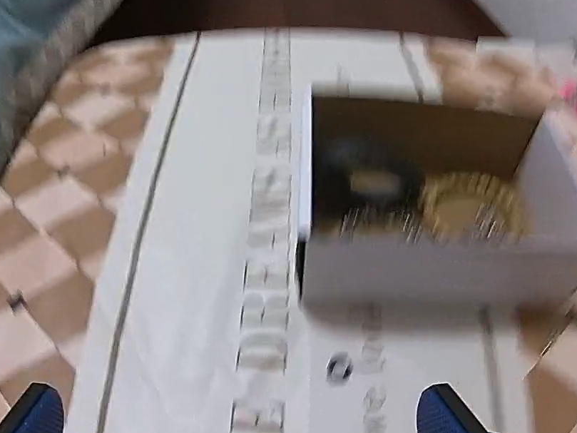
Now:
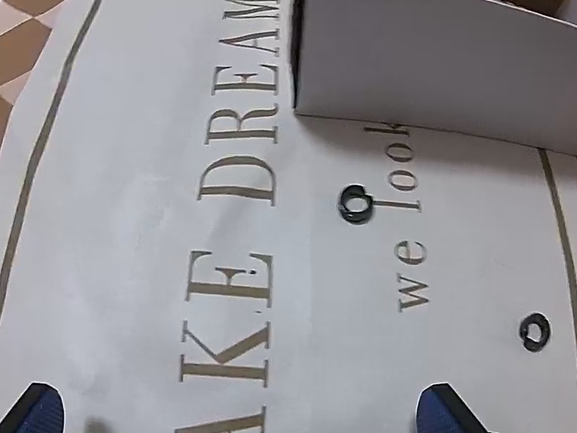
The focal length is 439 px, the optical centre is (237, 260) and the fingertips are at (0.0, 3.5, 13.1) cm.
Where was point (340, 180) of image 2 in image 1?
[329, 351]
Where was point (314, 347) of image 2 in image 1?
out of view
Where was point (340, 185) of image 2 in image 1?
[329, 354]
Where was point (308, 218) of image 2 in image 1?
[308, 379]
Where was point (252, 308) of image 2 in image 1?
out of view
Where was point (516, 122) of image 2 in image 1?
[460, 296]
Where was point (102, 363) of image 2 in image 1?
out of view
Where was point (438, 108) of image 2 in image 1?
[400, 294]
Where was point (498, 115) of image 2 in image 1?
[445, 294]
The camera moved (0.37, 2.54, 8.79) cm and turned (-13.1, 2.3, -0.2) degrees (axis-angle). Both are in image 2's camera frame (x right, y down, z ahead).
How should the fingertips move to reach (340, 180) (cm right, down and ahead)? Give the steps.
In image 1: (329, 351)
Lens distortion: too large to triangulate
Depth ≈ 16.0 cm
Right of the camera ≈ 3.9 cm
Down from the camera ≈ -3.0 cm
Offset = (right, down, depth) - fingertips = (3.9, -3.0, 16.0) - (0.0, 3.5, 13.1) = (3.9, -6.5, 2.9) cm
If I closed now, would that point be between the fingertips? no
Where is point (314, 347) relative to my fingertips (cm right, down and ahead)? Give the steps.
In image 1: out of view, so can't triangulate
Depth ≈ 13.9 cm
Right of the camera = (x - centre x) * depth / focal length = (314 - 237) * 13.9 / 439 = 2.4 cm
Down from the camera = (y - centre y) * depth / focal length = (347 - 260) * 13.9 / 439 = 2.8 cm
Offset = (right, down, depth) - fingertips = (2.4, 2.8, 13.9) - (0.0, 3.5, 13.1) = (2.4, -0.7, 0.8) cm
If I closed now, would that point be between the fingertips? maybe
